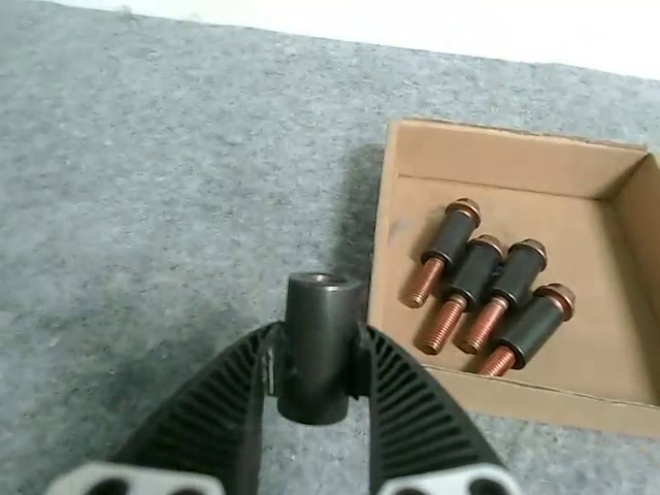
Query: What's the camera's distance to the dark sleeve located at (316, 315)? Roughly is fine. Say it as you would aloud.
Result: twelve centimetres
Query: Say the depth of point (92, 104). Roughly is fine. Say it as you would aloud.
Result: thirty-four centimetres
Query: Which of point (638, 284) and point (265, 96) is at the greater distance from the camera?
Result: point (265, 96)
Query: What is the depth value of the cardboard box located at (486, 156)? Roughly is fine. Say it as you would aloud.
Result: twenty-eight centimetres
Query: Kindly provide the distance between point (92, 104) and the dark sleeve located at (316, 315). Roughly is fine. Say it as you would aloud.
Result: thirty centimetres
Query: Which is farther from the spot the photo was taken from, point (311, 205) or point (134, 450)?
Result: point (311, 205)
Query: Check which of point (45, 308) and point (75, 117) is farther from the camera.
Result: point (75, 117)
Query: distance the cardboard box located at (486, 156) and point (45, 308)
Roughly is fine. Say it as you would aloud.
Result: twenty-five centimetres
